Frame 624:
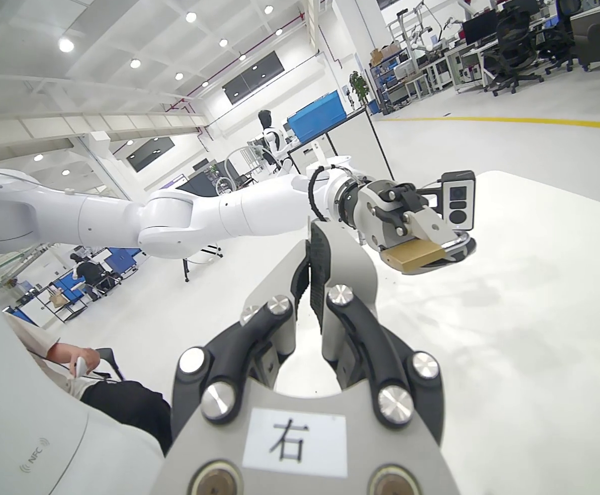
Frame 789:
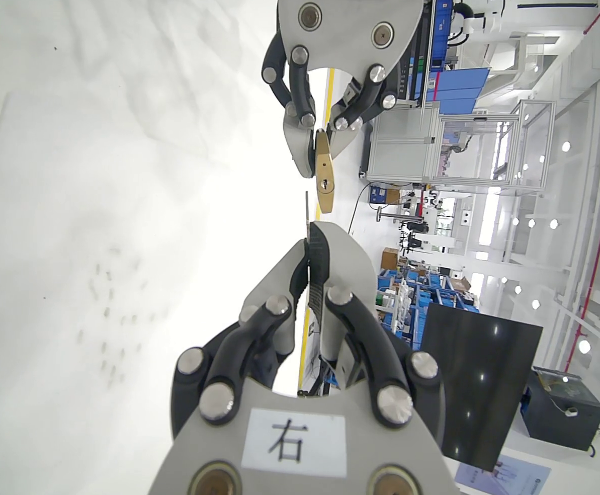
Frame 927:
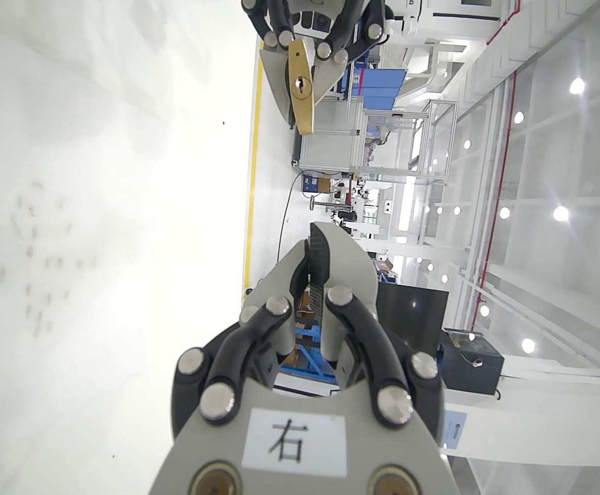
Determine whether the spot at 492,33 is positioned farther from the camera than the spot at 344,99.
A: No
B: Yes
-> B
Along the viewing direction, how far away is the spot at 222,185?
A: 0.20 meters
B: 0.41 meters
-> B
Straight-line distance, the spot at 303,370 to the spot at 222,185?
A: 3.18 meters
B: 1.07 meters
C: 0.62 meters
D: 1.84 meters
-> A
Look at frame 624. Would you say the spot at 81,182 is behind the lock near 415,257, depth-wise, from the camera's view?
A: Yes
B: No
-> A
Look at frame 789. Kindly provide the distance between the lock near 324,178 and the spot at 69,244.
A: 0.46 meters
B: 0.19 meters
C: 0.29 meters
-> B
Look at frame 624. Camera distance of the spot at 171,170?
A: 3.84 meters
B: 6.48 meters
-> B
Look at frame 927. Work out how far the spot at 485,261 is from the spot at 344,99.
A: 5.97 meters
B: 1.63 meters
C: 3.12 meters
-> A
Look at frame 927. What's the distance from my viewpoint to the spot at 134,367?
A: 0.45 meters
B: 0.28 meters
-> B
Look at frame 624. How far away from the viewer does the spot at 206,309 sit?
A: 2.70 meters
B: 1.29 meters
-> A
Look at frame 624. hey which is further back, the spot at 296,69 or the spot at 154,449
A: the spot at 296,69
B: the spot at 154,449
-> A
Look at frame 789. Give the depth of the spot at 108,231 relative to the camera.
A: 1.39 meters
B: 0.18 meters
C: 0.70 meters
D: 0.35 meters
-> B
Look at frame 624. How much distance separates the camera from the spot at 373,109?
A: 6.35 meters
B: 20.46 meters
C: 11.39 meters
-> A
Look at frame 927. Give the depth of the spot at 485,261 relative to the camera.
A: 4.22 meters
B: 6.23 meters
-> B
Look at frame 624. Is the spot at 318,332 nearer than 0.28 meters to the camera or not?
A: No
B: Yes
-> A
